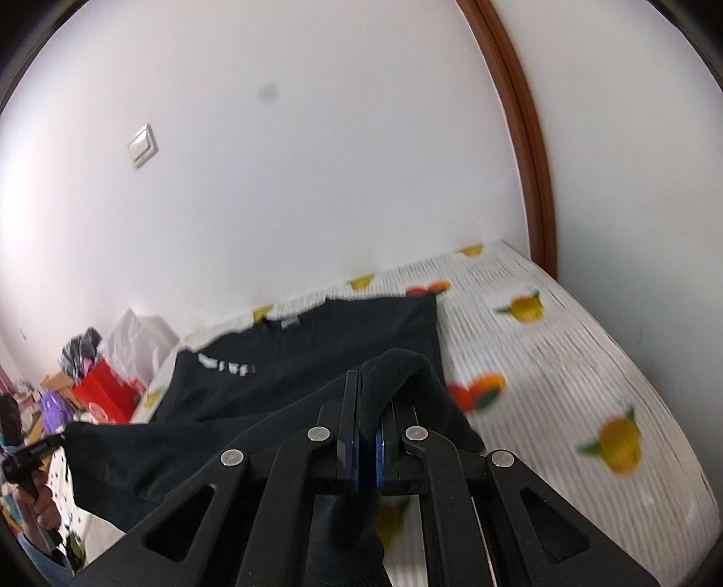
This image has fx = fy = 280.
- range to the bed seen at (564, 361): 26.5 cm
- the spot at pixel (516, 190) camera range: 50.0 cm
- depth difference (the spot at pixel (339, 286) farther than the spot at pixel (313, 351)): 19.0 cm
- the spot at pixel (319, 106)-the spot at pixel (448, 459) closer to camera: the spot at pixel (448, 459)
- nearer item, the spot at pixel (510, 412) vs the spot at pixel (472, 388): the spot at pixel (510, 412)
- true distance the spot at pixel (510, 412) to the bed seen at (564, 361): 9.8 cm
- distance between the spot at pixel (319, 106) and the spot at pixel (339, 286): 38.2 cm
